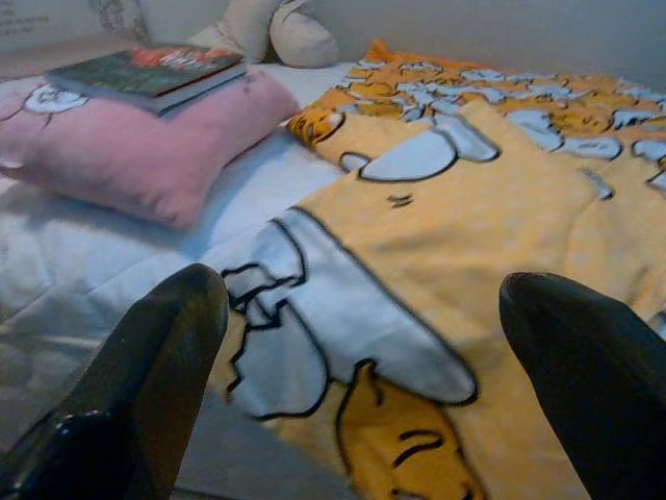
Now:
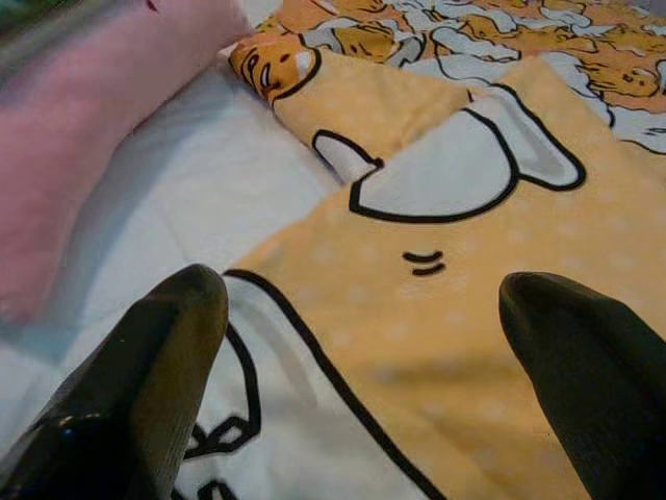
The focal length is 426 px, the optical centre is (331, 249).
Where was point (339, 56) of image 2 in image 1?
[358, 115]
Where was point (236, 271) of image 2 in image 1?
[294, 207]
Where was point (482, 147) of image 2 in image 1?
[439, 145]
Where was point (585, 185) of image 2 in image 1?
[499, 158]
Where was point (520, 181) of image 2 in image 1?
[459, 159]
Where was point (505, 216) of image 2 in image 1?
[449, 176]
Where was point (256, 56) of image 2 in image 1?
[304, 120]
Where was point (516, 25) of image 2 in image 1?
[504, 97]
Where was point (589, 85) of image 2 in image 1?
[550, 127]
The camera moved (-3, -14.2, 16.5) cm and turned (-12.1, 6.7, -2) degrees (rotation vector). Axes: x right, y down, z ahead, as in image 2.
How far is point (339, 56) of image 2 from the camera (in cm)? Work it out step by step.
Same point in image 1: (358, 115)
Lens distortion: small
Without the rotation = (358, 115) rotated by (12.1, -6.7, 2) degrees = (315, 8)
Disparity in y = 8 - 56 = -48 px
Pixels from centre = 8 - 249 = -241 px
Depth = (focal length × move down - pixels from centre × move ahead) / disparity = (426 × (-14.2) - (-241) × 16.5) / (-48) = (-6049.2 - (-3976.5)) / (-48) = -2072.7 / (-48) = 43.2 cm
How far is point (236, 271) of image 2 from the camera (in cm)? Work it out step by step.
Same point in image 1: (294, 207)
Lens distortion: small
Without the rotation = (294, 207) rotated by (12.1, -6.7, 2) degrees = (243, 109)
Disparity in y = 109 - 271 = -162 px
Pixels from centre = 109 - 249 = -140 px
Depth = (focal length × move down - pixels from centre × move ahead) / disparity = (426 × (-14.2) - (-140) × 16.5) / (-162) = (-6049.2 - (-2310)) / (-162) = -3739.2 / (-162) = 23.1 cm
